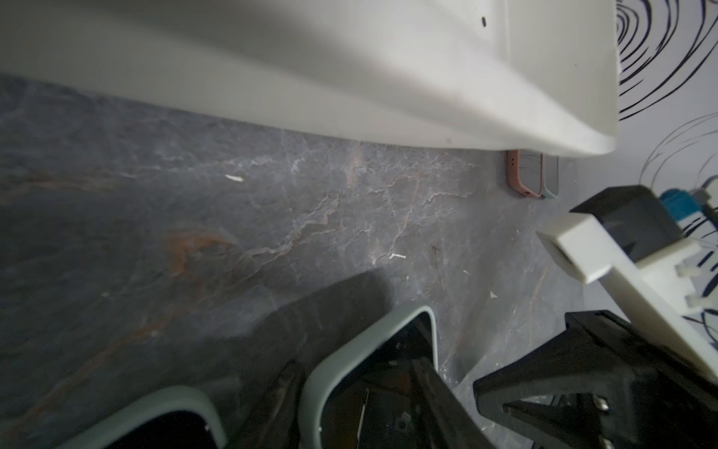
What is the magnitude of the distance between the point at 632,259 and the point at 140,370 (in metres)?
0.209

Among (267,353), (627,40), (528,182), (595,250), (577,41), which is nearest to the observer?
(267,353)

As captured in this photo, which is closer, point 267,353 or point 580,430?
point 267,353

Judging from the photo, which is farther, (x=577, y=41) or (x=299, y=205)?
(x=577, y=41)

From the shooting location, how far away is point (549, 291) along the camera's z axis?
0.337 m

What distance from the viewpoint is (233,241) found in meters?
0.087

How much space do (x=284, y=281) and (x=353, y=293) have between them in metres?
0.036

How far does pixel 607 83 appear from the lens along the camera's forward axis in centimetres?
17.0

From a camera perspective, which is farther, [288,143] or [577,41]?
[577,41]

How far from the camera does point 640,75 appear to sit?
0.440 metres

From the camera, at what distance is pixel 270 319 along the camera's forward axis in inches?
3.71

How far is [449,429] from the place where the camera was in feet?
0.199

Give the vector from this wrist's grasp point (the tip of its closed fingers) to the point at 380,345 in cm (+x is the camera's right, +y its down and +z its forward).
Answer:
(1.0, -0.5, 0.8)

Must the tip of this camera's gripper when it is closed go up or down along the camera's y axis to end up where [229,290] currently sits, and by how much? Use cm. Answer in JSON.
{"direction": "up", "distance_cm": 3.0}

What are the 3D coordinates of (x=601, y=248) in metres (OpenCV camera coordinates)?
(0.127, 0.010, 0.130)

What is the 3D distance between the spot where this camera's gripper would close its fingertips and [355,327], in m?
0.026

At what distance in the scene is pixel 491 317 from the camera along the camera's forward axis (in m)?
0.218

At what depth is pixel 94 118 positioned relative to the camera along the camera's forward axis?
6.4cm

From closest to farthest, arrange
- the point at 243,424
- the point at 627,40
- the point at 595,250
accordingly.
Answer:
the point at 243,424 < the point at 595,250 < the point at 627,40

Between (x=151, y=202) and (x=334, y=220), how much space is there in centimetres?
6.5

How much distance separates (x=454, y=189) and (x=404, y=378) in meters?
0.128

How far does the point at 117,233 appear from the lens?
0.222 feet

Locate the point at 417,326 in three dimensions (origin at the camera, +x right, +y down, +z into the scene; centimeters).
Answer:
(3.0, 4.5, 12.1)

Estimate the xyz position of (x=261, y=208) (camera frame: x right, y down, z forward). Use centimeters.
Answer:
(-3.5, -0.7, 9.3)

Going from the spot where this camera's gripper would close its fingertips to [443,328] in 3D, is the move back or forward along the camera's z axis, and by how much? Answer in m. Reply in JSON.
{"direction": "forward", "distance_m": 0.074}

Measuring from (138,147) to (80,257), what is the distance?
0.099 ft
